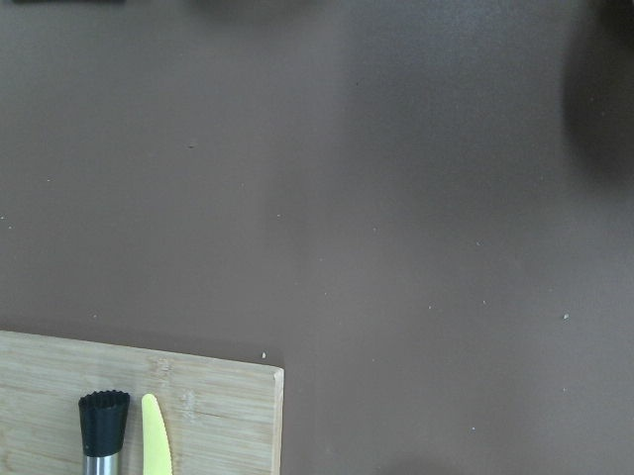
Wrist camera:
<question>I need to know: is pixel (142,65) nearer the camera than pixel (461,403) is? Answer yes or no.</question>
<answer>no</answer>
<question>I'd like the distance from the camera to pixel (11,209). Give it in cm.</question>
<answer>38.1 centimetres</answer>
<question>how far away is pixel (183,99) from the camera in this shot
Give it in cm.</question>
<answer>34.1 centimetres</answer>
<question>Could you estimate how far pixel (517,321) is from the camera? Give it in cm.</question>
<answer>27.9 centimetres</answer>
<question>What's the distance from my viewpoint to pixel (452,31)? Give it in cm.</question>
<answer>29.2 centimetres</answer>
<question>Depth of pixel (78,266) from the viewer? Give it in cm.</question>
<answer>36.3 centimetres</answer>
